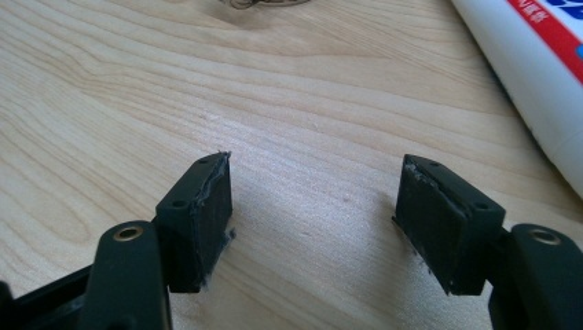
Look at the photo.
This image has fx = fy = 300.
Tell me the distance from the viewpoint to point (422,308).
9.2 centimetres from the camera.
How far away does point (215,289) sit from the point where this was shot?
Close to 9.5 centimetres.
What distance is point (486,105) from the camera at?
It's roughly 13.2 centimetres from the lens.
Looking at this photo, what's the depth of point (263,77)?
That's 13.9 centimetres.
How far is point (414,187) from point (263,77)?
Around 8.6 centimetres, point to point.
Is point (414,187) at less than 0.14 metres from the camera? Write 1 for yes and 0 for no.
1
